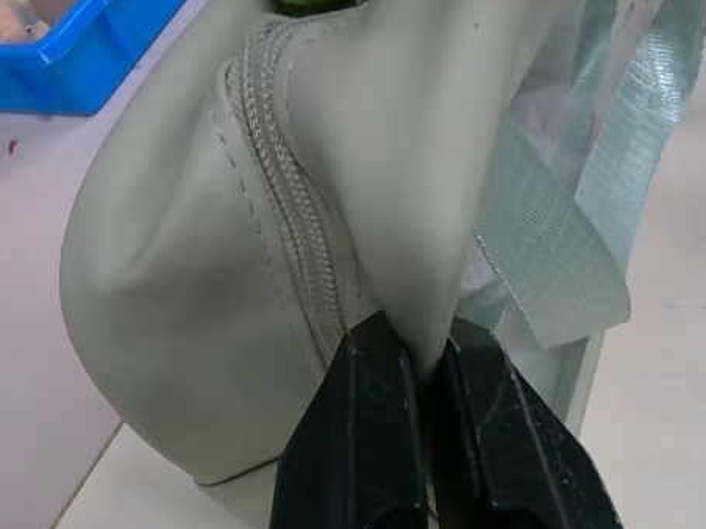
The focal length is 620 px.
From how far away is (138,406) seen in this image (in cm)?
11.9

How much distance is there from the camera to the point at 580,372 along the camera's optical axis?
8.12 inches

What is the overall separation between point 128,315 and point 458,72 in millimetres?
66

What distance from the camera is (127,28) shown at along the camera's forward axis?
0.425 meters

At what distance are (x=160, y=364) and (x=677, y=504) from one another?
0.546 ft

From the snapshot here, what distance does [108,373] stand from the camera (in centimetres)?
11.3

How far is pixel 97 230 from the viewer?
4.09 inches

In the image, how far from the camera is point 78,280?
4.13 inches

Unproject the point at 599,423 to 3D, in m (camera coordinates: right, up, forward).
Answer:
(0.085, -0.055, 0.208)

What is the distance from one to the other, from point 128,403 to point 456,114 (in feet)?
0.268

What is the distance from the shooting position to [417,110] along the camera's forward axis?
86 millimetres

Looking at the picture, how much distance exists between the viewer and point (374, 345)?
7.9 centimetres

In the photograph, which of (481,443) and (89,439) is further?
(89,439)

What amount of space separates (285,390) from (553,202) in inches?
2.52

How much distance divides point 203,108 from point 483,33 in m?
0.046

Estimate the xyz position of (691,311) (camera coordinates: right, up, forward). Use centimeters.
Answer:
(12.5, -1.7, 22.3)

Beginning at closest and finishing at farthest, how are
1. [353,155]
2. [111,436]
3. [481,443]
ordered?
[481,443] → [353,155] → [111,436]

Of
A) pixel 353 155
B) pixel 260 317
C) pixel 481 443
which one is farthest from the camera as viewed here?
pixel 260 317

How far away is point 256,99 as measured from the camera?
0.318 ft

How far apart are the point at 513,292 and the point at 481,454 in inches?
2.52

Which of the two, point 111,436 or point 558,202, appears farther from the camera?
point 111,436

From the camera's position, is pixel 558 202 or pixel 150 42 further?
pixel 150 42

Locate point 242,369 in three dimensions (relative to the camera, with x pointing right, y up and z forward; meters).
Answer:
(-0.021, -0.020, 0.115)
